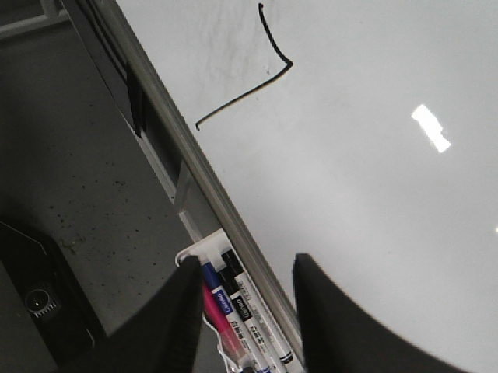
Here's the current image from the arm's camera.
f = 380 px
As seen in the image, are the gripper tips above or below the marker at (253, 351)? above
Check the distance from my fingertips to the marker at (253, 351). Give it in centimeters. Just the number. 36.0
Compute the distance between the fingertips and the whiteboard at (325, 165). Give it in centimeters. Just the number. 16.9
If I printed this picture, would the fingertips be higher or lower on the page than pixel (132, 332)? higher
